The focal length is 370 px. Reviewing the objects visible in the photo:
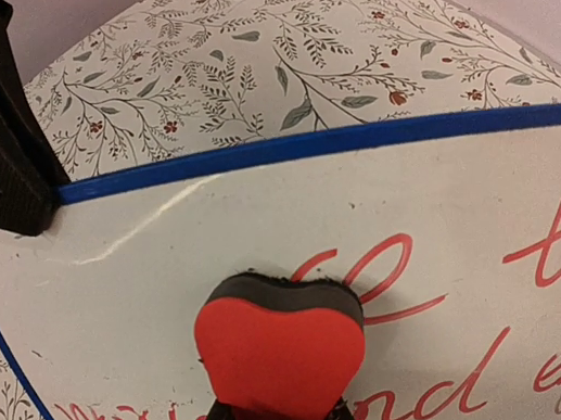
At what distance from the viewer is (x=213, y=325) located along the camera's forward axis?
0.08 meters

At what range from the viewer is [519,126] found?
2.96 inches

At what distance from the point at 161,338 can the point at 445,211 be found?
0.282 ft

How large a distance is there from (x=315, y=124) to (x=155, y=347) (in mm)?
233

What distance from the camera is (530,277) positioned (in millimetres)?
88

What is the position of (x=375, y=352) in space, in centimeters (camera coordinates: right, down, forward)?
(2.7, 4.0, 9.8)

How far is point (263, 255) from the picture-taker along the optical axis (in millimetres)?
90

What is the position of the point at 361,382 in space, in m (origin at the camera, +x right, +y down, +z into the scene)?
(0.025, 0.052, 0.102)

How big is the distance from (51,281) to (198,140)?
22.5 cm

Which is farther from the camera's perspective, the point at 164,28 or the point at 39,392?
the point at 164,28

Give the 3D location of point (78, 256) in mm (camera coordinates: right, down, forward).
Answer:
(-57, 13, 94)

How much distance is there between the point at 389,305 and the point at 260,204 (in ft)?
0.14

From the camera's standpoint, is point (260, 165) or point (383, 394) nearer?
point (260, 165)

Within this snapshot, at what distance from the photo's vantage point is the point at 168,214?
0.09m

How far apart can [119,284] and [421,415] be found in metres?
0.11

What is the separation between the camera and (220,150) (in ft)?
0.27

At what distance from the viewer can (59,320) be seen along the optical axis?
0.338 ft

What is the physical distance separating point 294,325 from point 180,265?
0.04 metres

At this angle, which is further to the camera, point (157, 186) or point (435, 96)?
point (435, 96)

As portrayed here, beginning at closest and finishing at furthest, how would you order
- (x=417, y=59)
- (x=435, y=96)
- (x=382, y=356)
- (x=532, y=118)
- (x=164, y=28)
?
(x=532, y=118)
(x=382, y=356)
(x=435, y=96)
(x=417, y=59)
(x=164, y=28)

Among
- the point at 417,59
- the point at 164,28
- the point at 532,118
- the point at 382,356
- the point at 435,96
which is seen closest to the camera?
the point at 532,118

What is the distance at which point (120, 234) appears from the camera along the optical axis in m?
0.09

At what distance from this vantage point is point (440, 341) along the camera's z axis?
0.315 ft
